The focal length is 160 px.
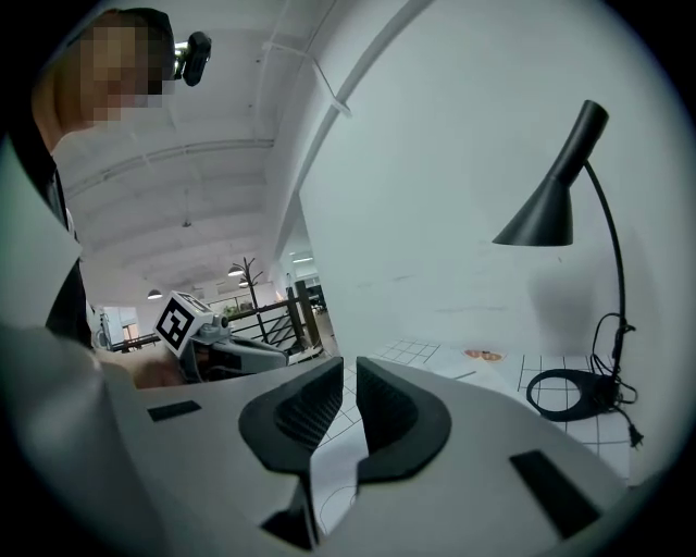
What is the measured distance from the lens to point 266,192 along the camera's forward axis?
2967 mm

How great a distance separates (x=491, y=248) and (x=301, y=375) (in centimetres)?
55.6

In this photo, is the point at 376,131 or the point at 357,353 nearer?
the point at 376,131

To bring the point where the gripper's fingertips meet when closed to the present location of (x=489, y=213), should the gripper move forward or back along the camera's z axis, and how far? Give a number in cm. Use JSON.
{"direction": "forward", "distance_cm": 26.3}

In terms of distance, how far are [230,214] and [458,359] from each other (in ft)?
17.056

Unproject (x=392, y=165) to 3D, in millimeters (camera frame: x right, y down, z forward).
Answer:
(180, -474, 610)

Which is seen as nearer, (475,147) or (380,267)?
(475,147)

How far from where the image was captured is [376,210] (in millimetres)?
758

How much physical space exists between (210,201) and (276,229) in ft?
6.769

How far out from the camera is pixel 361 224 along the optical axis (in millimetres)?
879

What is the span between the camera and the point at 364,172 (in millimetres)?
757

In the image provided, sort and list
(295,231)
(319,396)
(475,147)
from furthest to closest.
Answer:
(295,231) > (475,147) > (319,396)

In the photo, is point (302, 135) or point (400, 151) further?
point (302, 135)

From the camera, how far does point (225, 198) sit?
304.9 centimetres

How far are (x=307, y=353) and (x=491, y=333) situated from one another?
2754 millimetres

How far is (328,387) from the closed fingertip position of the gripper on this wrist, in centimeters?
2.4

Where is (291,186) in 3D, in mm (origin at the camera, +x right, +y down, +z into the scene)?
(-622, -966, 1572)

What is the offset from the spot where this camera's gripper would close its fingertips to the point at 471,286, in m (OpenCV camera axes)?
(0.403, -0.020, 0.355)

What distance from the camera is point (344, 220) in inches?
40.03

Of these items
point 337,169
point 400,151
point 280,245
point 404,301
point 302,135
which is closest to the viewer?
point 400,151

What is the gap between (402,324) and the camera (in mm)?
766

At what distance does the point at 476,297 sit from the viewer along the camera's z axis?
0.450 m

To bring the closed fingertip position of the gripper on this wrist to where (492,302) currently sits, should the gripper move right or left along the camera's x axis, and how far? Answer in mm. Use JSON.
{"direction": "right", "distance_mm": 446}

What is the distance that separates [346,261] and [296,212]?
1.449m

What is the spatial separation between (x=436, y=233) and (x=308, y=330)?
2629 millimetres

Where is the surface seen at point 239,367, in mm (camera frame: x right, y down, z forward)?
(-149, 122, 180)

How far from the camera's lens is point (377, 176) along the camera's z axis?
694 mm
